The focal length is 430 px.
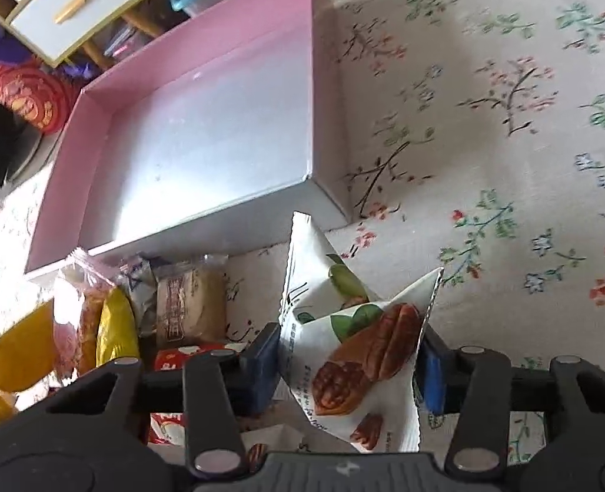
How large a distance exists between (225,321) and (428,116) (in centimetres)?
15.5

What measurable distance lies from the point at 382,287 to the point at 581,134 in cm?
12.3

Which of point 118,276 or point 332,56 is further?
point 332,56

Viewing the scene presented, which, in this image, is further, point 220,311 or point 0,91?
point 0,91

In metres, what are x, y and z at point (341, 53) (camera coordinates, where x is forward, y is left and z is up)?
(0.275, -0.024, 0.129)

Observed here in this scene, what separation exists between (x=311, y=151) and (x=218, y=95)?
16.4 centimetres

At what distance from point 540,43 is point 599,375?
0.209m

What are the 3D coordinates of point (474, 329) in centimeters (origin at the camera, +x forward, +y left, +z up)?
(17.1, -7.1, -3.5)

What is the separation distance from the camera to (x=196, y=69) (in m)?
0.350

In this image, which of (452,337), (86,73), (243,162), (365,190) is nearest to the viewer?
(452,337)

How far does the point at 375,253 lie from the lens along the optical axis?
0.679 feet

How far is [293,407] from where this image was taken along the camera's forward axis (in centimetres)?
19.6

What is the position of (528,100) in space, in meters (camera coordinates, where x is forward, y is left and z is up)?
(0.196, -0.116, 0.075)

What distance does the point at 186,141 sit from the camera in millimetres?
316

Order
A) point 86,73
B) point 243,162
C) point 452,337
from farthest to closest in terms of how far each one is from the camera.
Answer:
point 86,73, point 243,162, point 452,337

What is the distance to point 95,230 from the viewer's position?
13.24 inches

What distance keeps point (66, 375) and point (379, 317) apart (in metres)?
0.215

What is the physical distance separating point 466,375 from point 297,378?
0.046 metres

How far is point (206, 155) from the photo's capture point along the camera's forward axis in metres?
0.297

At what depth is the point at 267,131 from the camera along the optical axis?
0.906 ft

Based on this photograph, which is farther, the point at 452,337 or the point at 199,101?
the point at 199,101

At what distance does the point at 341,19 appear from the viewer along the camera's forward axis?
0.953 ft

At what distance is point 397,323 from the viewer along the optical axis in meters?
0.110
